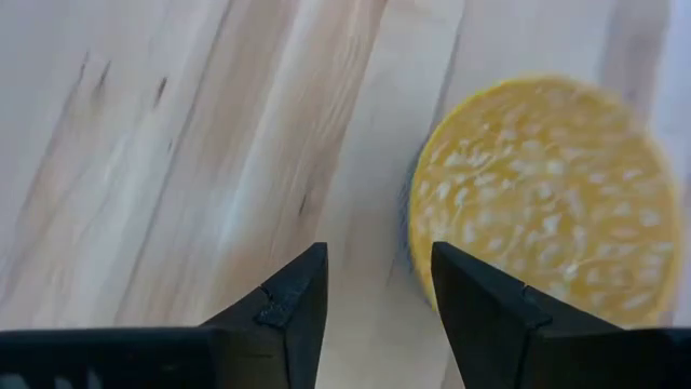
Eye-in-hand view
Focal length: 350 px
Point x=493, y=295 vs point x=274, y=191: is the first one nearer the camera? Yes or no?
Answer: yes
What distance is point x=129, y=303 from the camera at (cm)?
Answer: The depth of point x=129, y=303 is 16.3 cm.
depth of point x=385, y=103
(Unit: cm)
Answer: Point x=385, y=103 has a depth from the camera of 19.3 cm.
Work out how far point x=336, y=203 is from the camera's viewpoint. (Unit: cm)
Answer: Point x=336, y=203 lies at roughly 18.4 cm from the camera.
